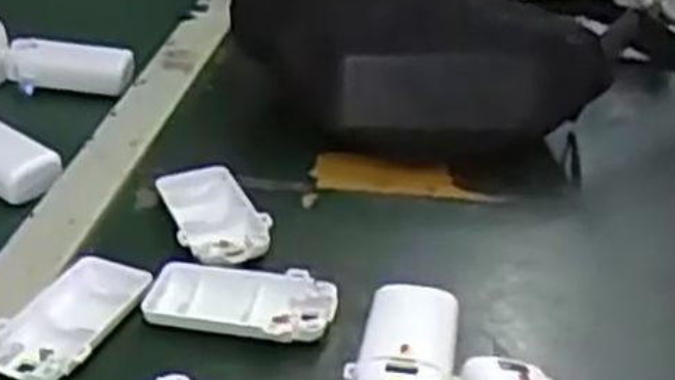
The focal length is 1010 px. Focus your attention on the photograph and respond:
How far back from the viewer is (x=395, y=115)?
638mm

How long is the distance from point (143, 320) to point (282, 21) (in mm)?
263

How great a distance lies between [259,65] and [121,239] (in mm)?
171

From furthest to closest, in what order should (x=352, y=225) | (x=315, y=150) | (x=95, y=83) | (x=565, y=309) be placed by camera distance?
(x=95, y=83) → (x=315, y=150) → (x=352, y=225) → (x=565, y=309)

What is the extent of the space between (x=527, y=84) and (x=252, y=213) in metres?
0.183

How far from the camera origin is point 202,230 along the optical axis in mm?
583

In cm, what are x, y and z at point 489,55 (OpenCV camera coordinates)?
(9.2, -8.2, 64.0)

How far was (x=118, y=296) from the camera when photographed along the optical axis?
528 millimetres

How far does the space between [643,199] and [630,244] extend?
0.196 feet

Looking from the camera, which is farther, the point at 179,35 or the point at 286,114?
the point at 179,35

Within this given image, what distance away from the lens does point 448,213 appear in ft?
2.031

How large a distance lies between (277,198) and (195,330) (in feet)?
0.460

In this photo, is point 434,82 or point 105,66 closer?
point 434,82

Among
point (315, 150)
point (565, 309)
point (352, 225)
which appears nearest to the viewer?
point (565, 309)

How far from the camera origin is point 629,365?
498 mm

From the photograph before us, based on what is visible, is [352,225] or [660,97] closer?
[352,225]

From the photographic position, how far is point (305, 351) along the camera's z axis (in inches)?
19.51

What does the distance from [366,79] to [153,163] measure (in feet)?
0.485

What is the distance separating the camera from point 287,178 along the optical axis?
0.655m

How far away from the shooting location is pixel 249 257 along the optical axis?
0.561 meters

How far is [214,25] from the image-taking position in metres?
0.879

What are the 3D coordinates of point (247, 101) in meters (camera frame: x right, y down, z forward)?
(-0.061, -0.059, 0.686)

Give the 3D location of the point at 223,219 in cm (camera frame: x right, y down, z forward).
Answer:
(-6.7, 1.7, 59.1)
